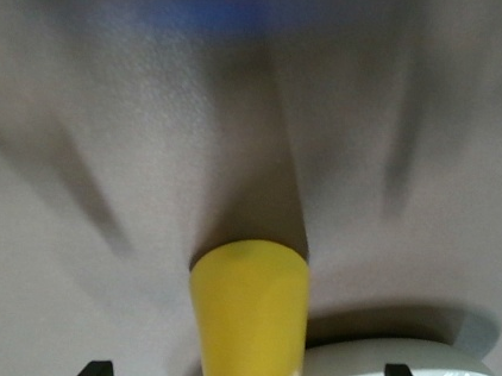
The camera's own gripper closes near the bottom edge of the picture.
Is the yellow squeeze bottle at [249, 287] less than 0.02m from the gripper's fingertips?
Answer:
no
